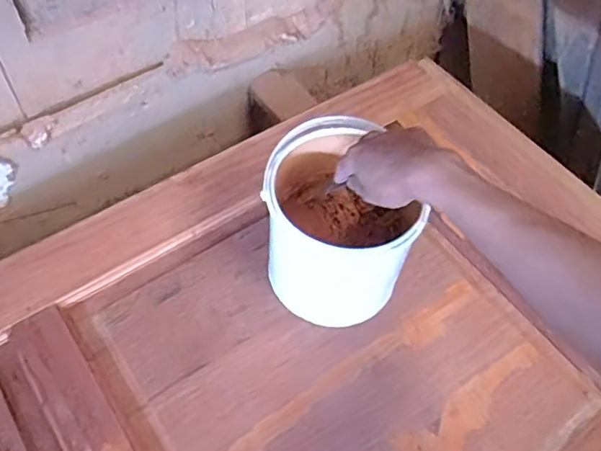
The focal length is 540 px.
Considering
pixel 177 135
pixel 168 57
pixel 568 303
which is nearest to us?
pixel 568 303

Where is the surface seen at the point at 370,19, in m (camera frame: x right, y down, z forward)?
(0.154, -0.455, 1.197)

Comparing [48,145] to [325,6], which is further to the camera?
[325,6]

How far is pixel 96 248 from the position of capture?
30.13 inches

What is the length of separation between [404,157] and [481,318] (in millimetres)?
356

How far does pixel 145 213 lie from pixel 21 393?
0.29 meters

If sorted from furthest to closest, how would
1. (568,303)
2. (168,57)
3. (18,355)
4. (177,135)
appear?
(177,135)
(168,57)
(18,355)
(568,303)

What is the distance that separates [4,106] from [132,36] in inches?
8.53

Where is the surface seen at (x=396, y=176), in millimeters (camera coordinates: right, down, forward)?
(83, -42, 470)

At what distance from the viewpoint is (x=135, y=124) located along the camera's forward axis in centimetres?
95.7

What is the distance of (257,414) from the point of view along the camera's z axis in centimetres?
64.9

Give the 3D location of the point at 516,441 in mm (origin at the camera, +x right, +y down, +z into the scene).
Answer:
(257, 258, 644)

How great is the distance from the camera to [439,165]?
0.46 metres

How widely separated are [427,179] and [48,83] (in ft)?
2.08

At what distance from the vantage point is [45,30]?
0.76m

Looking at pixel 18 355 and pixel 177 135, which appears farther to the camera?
pixel 177 135

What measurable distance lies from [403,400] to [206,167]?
0.44 meters

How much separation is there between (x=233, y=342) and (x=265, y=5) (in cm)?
62.7

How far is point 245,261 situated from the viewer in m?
0.76

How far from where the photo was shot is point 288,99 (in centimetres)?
109.5

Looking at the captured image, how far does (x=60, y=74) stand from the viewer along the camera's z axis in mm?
821

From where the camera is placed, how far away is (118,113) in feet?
3.00
